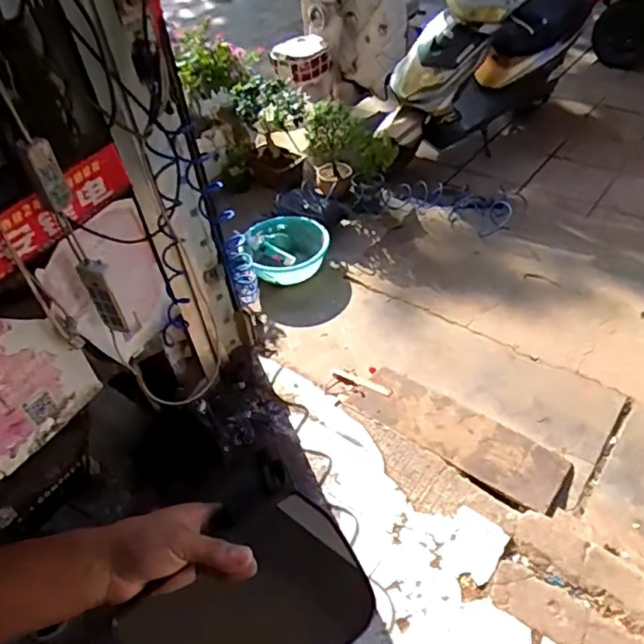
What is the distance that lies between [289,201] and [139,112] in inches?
56.56

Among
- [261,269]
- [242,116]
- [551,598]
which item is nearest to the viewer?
[551,598]

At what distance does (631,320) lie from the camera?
220.2 centimetres

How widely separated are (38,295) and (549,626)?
1380 millimetres

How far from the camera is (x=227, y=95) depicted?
8.880ft

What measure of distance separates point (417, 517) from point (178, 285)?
2.972ft

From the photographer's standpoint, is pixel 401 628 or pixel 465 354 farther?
pixel 465 354

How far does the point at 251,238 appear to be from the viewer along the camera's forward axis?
7.890ft

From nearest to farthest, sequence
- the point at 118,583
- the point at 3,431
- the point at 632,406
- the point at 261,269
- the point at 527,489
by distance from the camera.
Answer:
the point at 118,583 < the point at 3,431 < the point at 527,489 < the point at 632,406 < the point at 261,269

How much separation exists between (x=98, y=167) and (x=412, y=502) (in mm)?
1171

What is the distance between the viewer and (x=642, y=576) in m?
1.39

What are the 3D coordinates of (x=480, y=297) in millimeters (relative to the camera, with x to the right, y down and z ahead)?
(659, -102, 2341)

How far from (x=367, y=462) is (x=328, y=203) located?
1345mm

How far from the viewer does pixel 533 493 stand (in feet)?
5.20

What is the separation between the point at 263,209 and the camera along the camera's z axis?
253.1 centimetres

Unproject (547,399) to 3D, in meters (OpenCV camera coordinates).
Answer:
(0.733, 0.251, 1.833)

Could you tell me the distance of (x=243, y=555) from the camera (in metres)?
0.47

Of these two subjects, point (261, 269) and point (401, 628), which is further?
point (261, 269)

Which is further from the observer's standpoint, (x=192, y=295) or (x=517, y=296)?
(x=517, y=296)

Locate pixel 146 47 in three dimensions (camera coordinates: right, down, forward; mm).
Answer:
(-409, -638, 1311)

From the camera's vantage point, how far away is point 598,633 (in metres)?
1.32

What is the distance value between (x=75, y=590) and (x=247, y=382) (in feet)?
4.80

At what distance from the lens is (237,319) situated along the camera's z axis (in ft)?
6.26
